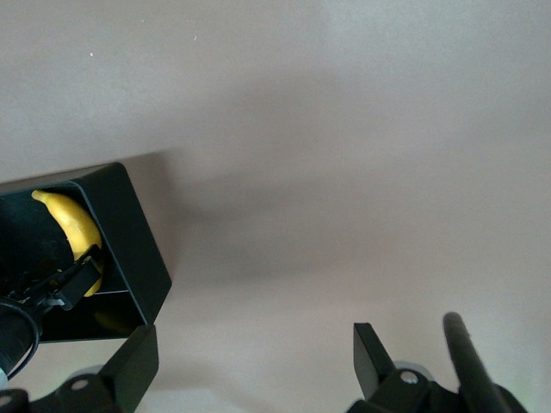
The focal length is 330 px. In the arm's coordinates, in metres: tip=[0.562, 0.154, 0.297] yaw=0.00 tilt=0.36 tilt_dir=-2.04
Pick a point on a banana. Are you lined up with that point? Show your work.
Banana: at (73, 218)
Going straight down, the gripper lands at: (304, 158)
Error right in the image ≈ -0.313 m
Error up in the image ≈ -0.080 m
Image right, in the arm's axes = (cos(yaw), sin(yaw)) = (cos(0.00), sin(0.00)) = (1.000, 0.000)
Image up, in the arm's axes = (-sin(yaw), cos(yaw)) = (0.000, 1.000)
Move = error right × image right + error up × image up = -0.313 × (1.000, 0.000) + (-0.080) × (0.000, 1.000) = (-0.313, -0.080) m
New position = tip + move = (0.562, 0.154) + (-0.313, -0.080) = (0.249, 0.074) m
Length of the move = √((-0.313)² + (-0.080)²) = 0.323 m
Lined up (within 0.02 m)? 0.323 ≥ 0.02, so no
